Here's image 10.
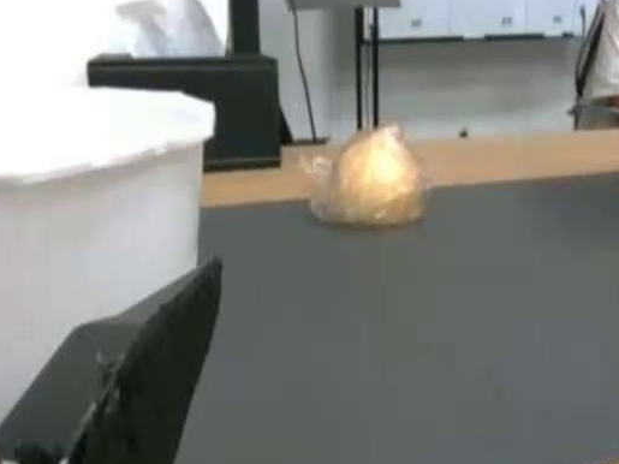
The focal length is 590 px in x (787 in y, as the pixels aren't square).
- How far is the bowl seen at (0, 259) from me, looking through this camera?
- About 0.241 metres
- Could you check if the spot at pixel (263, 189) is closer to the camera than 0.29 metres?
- No
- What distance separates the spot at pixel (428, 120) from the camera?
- About 3.238 metres
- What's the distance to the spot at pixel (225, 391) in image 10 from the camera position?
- About 0.298 metres
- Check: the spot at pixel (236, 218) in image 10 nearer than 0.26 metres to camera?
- No
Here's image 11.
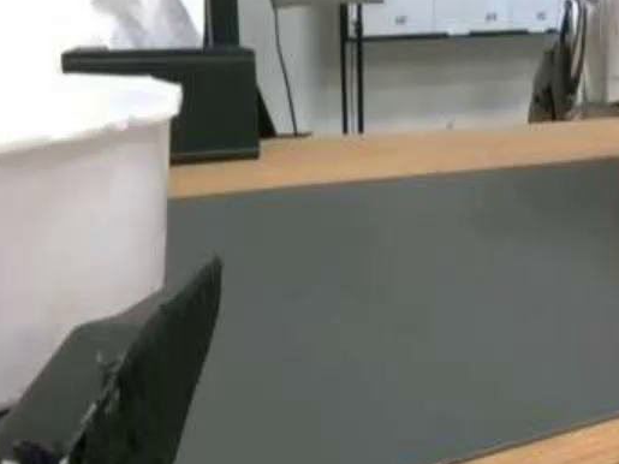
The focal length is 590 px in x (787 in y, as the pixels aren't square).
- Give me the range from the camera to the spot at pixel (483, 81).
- About 3.313 metres
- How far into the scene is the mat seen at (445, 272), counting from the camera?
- About 0.389 metres
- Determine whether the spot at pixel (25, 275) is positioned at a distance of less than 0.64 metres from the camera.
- Yes
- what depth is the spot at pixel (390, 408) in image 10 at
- About 0.275 metres
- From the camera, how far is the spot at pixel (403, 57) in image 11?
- About 3.177 metres
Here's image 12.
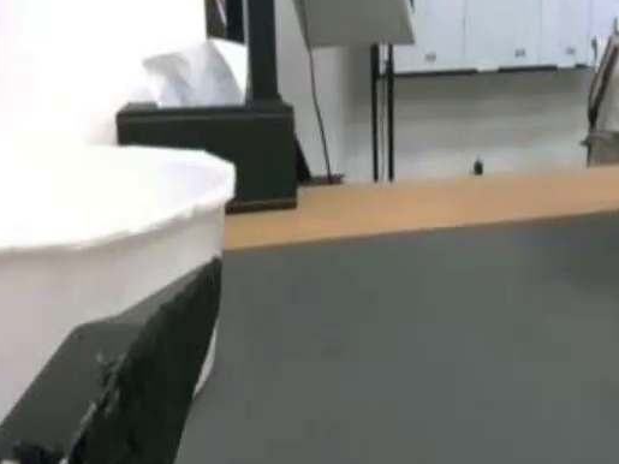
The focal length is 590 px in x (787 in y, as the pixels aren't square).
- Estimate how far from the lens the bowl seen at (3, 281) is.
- About 0.261 metres
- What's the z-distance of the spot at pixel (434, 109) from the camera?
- About 3.213 metres
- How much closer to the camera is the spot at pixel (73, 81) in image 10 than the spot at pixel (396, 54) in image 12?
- 2.207 metres
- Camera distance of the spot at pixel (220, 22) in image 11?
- About 0.944 metres
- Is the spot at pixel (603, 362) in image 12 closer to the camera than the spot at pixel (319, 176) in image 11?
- Yes
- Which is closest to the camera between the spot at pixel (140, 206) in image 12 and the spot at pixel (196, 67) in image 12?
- The spot at pixel (140, 206) in image 12
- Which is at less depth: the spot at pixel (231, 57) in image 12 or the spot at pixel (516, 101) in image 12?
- The spot at pixel (231, 57) in image 12
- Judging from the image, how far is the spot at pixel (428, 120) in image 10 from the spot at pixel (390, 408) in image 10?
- About 3.074 metres
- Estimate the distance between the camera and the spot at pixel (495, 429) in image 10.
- About 0.254 metres
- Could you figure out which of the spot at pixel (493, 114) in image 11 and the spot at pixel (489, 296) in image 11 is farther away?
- The spot at pixel (493, 114) in image 11
